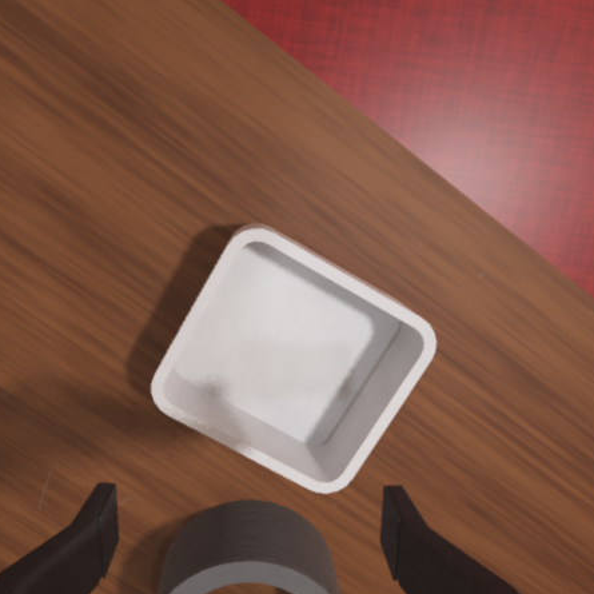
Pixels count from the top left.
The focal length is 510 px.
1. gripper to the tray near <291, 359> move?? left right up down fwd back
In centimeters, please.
Approximately 2.1 cm right, 0.5 cm up and 11.6 cm forward.
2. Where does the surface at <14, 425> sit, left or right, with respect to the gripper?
Left.
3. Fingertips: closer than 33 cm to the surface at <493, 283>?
Yep
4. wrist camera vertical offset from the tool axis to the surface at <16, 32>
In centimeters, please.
16.5 cm up.
